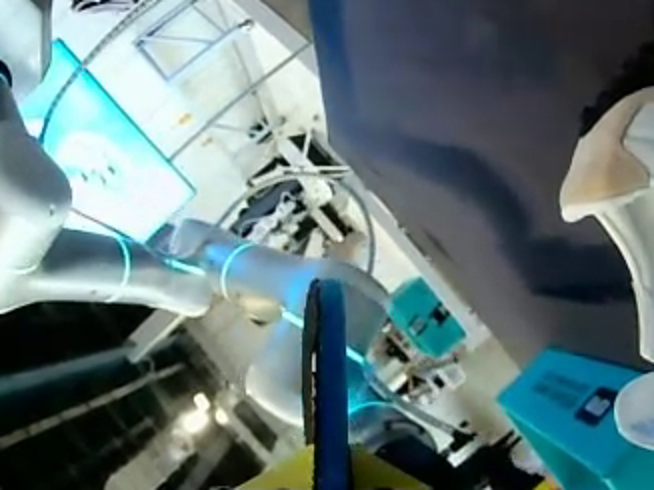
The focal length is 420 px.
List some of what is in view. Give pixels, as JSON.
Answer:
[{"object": "insole", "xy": [329, 437]}]

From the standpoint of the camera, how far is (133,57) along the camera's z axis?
285.4cm

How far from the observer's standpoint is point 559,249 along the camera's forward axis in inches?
16.88

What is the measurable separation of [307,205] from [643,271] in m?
4.447

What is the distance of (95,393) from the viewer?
5.271 meters

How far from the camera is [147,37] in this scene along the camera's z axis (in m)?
2.809

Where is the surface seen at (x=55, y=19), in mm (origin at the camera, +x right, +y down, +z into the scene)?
(-1877, -1626, 2187)

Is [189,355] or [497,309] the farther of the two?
[189,355]

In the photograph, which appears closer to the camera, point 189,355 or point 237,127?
point 237,127

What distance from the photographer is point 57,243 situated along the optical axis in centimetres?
44.9

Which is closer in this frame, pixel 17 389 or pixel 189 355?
pixel 17 389

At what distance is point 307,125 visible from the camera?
3946 mm

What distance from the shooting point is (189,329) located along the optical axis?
24.770ft

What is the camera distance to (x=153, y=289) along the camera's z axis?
59.1cm

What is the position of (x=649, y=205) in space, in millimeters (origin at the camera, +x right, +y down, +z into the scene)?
(184, -28, 192)

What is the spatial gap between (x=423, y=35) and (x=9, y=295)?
518 mm

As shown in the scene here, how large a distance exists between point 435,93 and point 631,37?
0.273 metres

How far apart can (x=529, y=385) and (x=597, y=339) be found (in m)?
0.181
